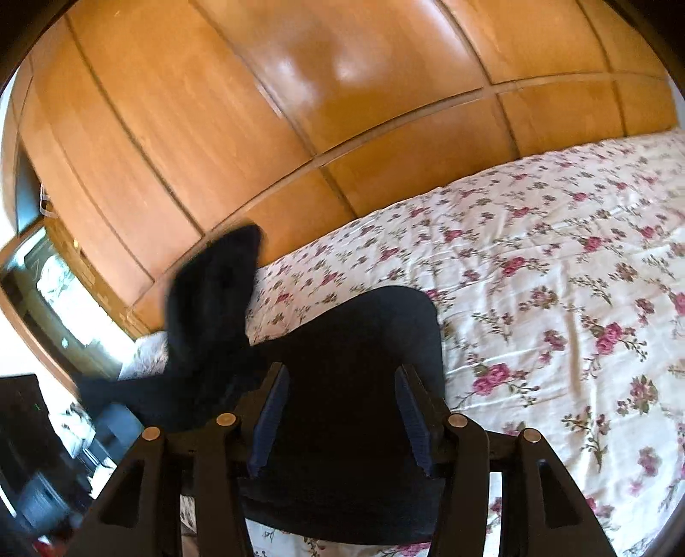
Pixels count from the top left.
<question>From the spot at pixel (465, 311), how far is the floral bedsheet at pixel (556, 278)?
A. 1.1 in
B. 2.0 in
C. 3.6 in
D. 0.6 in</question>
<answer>C.</answer>
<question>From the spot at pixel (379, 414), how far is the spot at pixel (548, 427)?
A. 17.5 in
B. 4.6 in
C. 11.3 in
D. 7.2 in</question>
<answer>B.</answer>
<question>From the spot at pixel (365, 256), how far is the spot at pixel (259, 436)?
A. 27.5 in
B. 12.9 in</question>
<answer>B.</answer>
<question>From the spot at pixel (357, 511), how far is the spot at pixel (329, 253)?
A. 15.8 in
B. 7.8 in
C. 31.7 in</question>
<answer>A.</answer>
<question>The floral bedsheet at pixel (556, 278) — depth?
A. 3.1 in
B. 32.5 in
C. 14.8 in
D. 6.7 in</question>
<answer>D.</answer>
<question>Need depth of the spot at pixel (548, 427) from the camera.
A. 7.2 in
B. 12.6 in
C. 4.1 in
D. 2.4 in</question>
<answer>C.</answer>
